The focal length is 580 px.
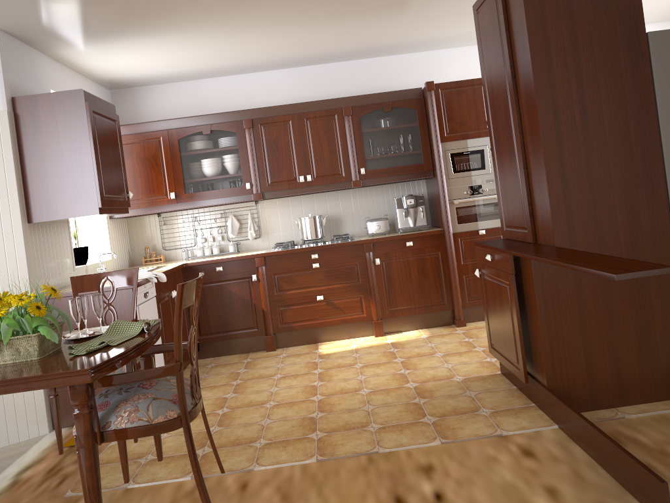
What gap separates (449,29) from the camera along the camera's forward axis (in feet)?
15.3

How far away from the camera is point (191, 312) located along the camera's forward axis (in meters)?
2.00

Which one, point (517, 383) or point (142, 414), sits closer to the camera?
point (142, 414)

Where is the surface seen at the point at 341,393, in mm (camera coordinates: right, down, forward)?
(39, 847, 3563)

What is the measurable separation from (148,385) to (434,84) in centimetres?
354

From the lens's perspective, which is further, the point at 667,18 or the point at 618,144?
the point at 667,18

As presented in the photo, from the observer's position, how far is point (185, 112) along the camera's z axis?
17.4ft

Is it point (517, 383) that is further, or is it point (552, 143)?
point (517, 383)

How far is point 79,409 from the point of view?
5.69ft

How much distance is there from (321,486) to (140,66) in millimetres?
3587

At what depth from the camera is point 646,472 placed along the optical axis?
196 centimetres

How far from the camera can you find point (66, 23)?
137 inches

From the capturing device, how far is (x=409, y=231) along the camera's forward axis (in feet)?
16.3

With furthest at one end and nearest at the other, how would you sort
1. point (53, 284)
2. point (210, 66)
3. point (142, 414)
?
point (210, 66) > point (53, 284) > point (142, 414)

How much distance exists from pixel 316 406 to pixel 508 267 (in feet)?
4.43

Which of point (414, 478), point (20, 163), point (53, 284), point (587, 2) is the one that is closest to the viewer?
point (414, 478)

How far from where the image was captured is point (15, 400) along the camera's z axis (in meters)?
3.48

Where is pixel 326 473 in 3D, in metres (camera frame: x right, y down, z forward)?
(-0.04, 0.94, 2.57)

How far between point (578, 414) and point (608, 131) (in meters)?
1.30

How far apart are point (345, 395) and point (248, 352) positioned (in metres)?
1.60

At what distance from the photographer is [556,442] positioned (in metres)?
2.57

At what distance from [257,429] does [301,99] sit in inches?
126

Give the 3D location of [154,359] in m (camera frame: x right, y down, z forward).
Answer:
(-0.73, 0.43, 2.38)
